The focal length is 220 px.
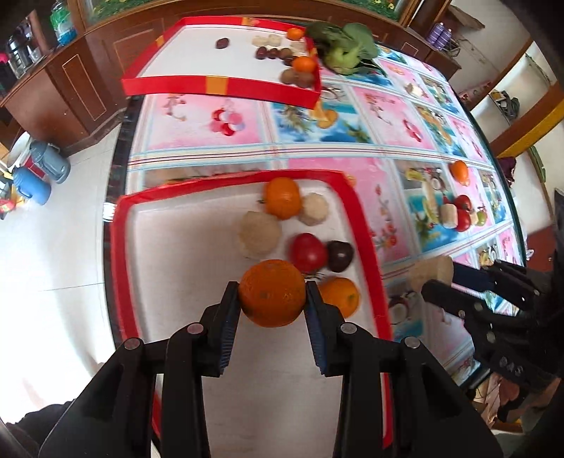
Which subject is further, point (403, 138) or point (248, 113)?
point (403, 138)

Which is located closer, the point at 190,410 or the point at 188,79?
the point at 190,410

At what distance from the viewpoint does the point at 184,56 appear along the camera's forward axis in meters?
0.242

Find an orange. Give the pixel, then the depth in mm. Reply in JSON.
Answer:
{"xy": [272, 292], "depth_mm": 100}

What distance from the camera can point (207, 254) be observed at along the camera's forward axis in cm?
17.1

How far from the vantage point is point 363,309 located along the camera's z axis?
0.594 ft

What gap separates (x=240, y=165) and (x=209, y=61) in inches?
8.00

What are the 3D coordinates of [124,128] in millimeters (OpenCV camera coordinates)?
(-174, -122, 194)

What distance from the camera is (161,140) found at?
0.645 feet

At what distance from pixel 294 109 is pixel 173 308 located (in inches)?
10.16

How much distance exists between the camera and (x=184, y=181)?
19.0cm

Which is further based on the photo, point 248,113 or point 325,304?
point 248,113

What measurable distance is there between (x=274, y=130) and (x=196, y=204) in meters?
0.123

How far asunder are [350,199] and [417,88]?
0.365 metres

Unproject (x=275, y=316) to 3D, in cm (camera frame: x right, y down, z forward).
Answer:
(0.2, 4.2, 10.0)

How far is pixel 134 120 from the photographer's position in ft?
0.651

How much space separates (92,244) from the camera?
2.755 feet

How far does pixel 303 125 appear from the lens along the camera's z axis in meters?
0.237
